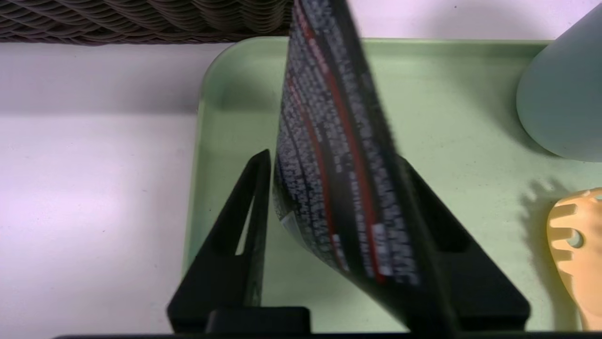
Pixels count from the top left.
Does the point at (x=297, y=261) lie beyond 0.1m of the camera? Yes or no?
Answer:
yes
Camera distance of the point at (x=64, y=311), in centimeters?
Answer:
16.0cm
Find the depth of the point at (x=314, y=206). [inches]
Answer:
3.1in
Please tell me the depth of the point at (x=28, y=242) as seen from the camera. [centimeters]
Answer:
16.9cm
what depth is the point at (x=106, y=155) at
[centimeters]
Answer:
17.9cm
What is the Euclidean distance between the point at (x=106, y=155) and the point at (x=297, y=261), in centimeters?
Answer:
12.8cm
